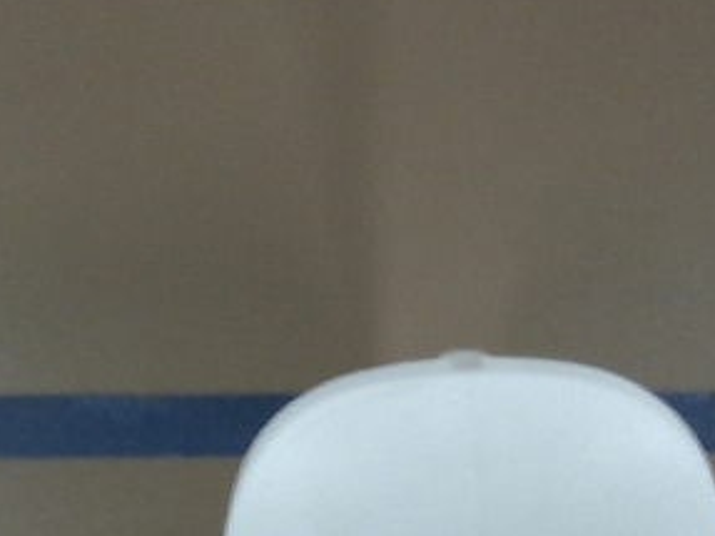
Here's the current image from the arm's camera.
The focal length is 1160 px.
front-most of point column 208, row 228, point column 651, row 479: point column 651, row 479
point column 312, row 260 depth (from camera) (inches): 7
distance camera to point column 599, row 135 (inches): 7
measured depth of point column 624, row 108 (inches): 7
point column 556, row 173 distance to camera (inches): 7
lens-to-point column 374, row 33 distance (inches): 7
point-to-point distance point column 599, row 135–point column 312, row 260 (inches): 2
